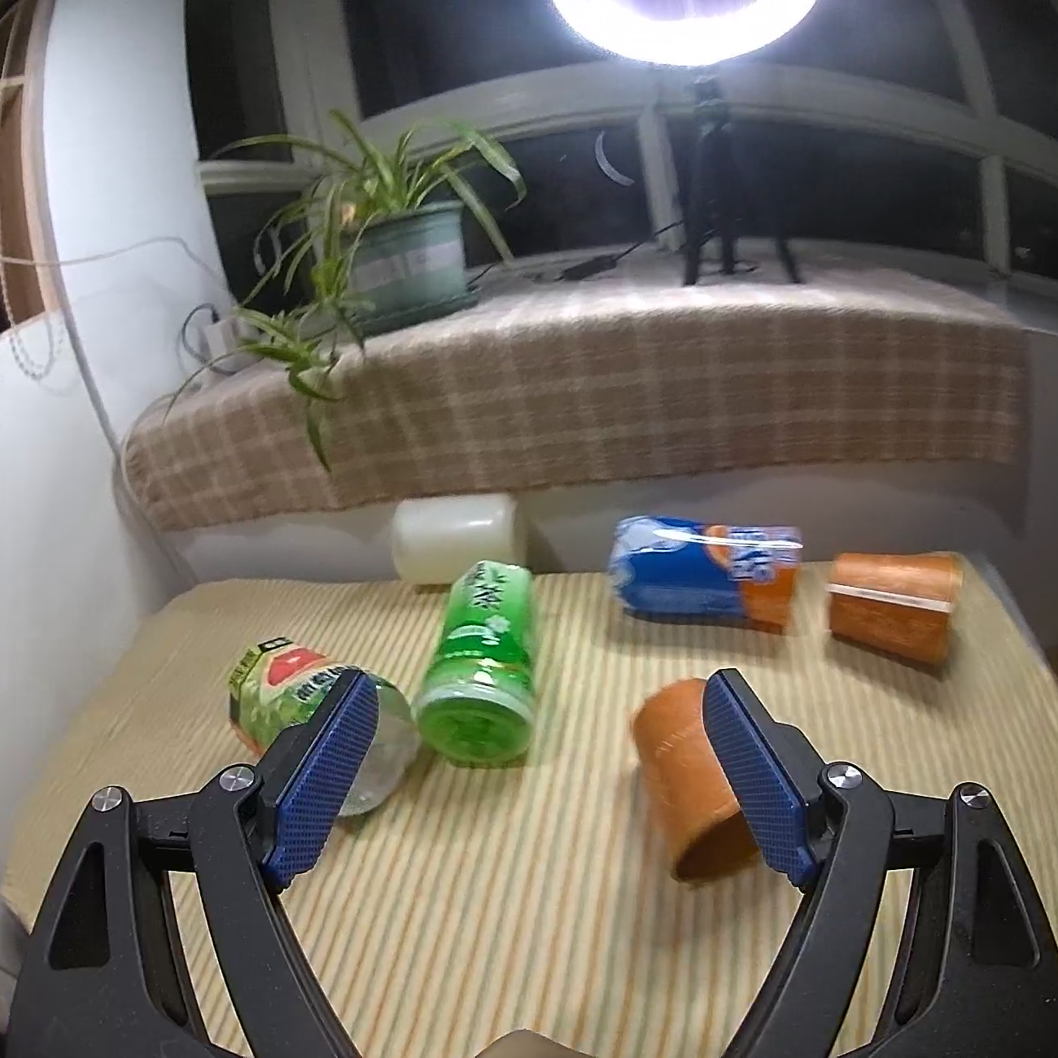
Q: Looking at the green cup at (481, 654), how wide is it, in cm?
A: About 5.8 centimeters
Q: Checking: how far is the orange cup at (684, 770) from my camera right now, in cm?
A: About 18.7 centimeters
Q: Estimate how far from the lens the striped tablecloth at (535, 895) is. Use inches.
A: About 7.8 inches
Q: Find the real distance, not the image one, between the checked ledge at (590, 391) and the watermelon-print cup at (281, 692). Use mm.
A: About 280 millimeters
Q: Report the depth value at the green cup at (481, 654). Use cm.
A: About 25.9 centimeters
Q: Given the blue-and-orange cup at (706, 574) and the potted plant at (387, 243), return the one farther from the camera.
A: The potted plant
